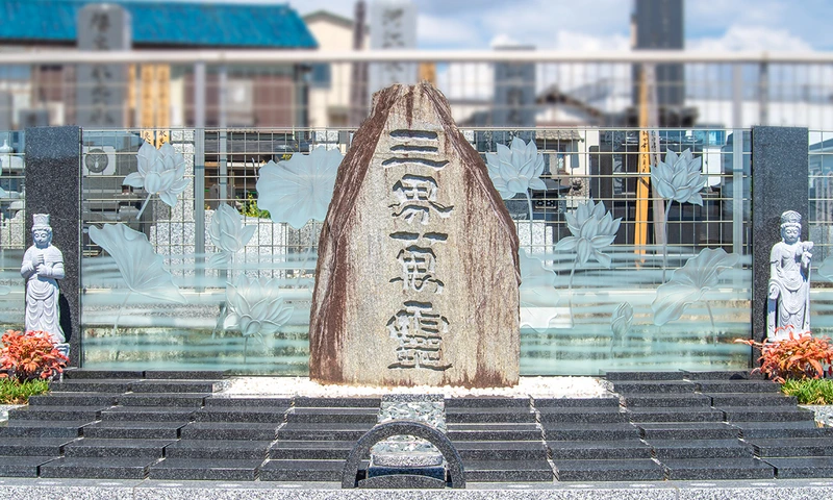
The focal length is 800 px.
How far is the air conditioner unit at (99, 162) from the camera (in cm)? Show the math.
Endpoints: (82, 161), (116, 161)
Actual span ~ 31.9 cm
Apparent span = 116 - 82 = 34 px
Depth = focal length * actual span / apparent span = 800 * 31.9 / 34 = 750.6 cm
